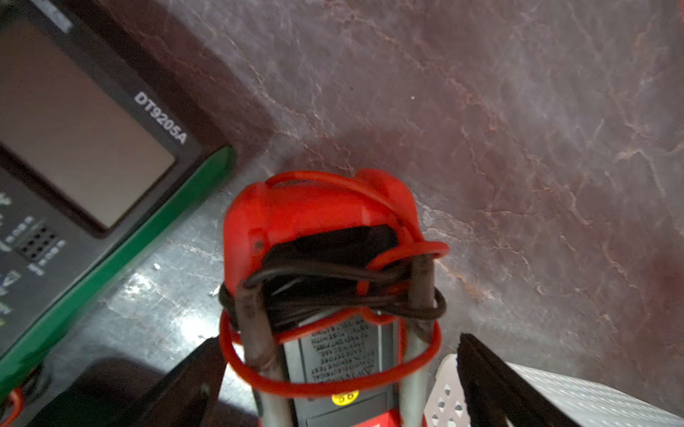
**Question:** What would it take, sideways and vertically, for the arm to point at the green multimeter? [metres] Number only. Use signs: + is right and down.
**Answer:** (-0.081, -0.066)

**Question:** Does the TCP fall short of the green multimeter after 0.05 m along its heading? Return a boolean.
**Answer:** false

